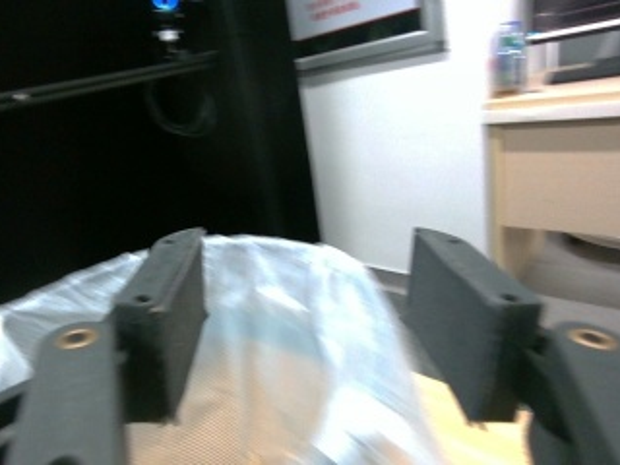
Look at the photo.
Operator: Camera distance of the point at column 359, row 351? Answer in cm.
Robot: 16.5 cm or so.
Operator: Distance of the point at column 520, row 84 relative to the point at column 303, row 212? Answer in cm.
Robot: Somewhere around 82.6 cm.
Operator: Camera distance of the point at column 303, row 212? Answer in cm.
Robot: Roughly 164.7 cm.
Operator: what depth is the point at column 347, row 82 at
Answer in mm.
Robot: It's about 1568 mm away.
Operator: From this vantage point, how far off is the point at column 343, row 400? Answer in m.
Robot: 0.141 m, roughly.
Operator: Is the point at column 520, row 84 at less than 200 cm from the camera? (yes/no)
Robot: Yes.
